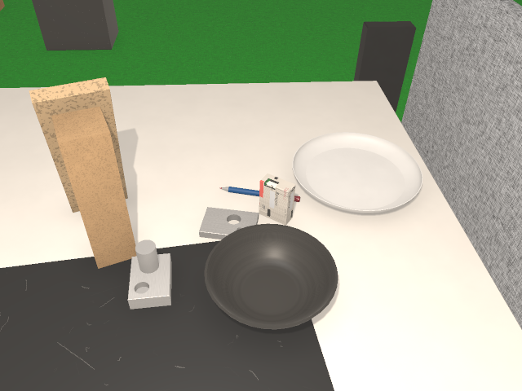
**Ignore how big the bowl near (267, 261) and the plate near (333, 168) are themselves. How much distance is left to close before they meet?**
~9.1 centimeters

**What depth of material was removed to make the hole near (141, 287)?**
~0.9 centimeters

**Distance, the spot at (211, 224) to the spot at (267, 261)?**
~9.7 centimeters

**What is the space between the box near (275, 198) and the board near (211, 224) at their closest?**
~0.7 centimeters

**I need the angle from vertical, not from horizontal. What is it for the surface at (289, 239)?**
~33 degrees

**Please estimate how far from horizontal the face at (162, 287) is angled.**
~0 degrees

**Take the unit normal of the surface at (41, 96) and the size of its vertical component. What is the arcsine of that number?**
~71 degrees

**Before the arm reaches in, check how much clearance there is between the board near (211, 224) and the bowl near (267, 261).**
~2.1 centimeters

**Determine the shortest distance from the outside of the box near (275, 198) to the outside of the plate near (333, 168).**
~4.0 centimeters

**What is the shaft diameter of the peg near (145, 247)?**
~2.4 centimeters

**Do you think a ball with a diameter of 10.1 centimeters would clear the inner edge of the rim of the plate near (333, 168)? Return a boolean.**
true

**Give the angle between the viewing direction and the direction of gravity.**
~49 degrees

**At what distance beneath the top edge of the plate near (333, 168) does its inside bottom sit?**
~1.7 centimeters

